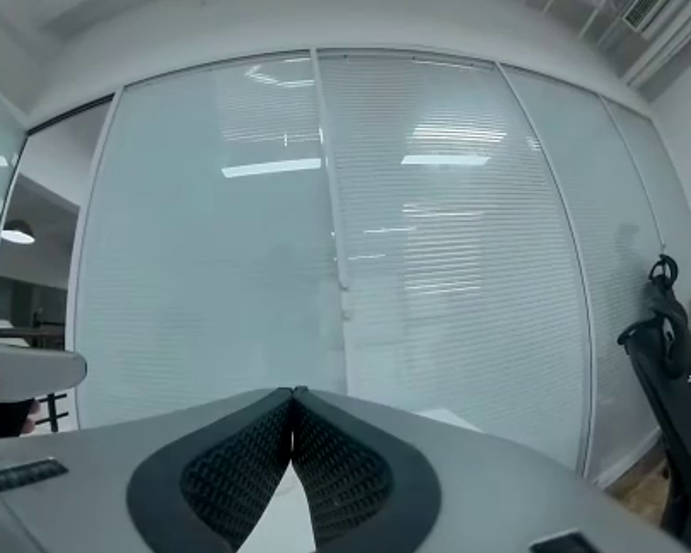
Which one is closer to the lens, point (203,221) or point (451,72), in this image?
Point (203,221)
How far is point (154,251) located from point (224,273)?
29.3 centimeters
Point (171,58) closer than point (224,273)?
No
